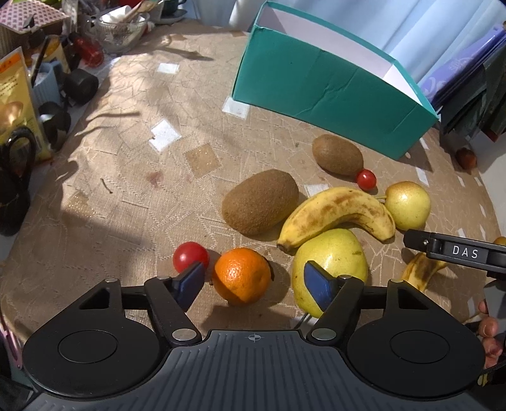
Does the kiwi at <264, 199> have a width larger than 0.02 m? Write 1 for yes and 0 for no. 1
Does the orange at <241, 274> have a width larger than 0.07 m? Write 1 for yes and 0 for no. 0
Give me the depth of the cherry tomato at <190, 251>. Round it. 17 cm.
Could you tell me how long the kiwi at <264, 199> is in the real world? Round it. 7 cm.
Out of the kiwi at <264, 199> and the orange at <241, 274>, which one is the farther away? The kiwi.
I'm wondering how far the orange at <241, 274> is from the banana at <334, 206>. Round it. 11 cm.
